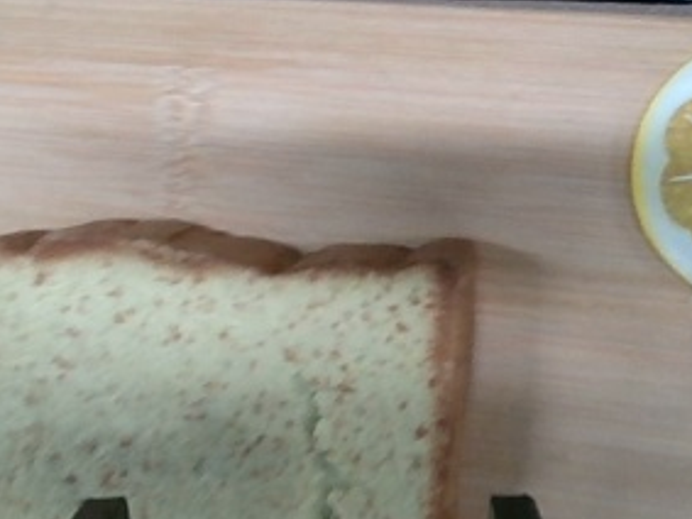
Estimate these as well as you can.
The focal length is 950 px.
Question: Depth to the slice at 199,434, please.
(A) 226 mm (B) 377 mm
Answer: (A)

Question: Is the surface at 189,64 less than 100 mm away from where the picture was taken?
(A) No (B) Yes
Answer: (A)

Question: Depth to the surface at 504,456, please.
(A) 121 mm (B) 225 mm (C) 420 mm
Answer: (B)

